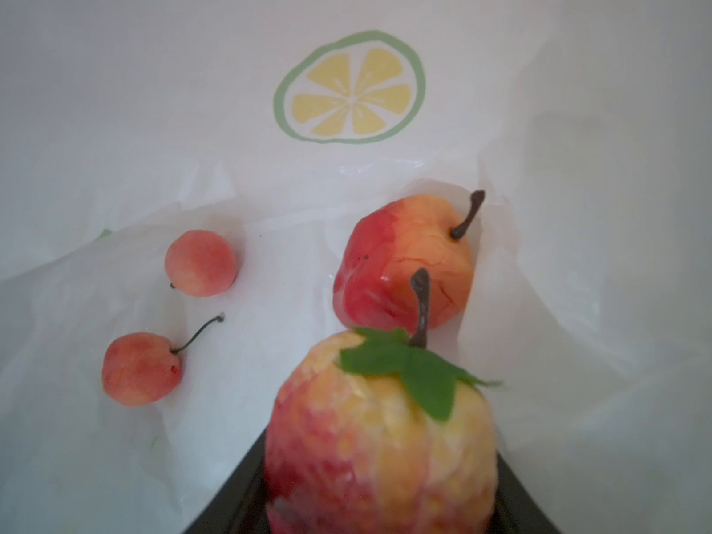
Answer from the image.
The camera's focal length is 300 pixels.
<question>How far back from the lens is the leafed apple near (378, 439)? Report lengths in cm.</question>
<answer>5.8 centimetres</answer>
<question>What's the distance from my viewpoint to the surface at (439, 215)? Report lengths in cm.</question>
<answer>13.9 centimetres</answer>
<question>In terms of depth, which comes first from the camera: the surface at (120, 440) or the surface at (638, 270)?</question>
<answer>The surface at (638, 270)</answer>
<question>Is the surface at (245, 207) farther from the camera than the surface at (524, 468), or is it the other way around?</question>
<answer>The surface at (245, 207)</answer>
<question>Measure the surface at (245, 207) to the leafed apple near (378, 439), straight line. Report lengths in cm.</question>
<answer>19.6 centimetres</answer>
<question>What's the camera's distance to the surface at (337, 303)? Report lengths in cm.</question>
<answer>15.0 centimetres</answer>
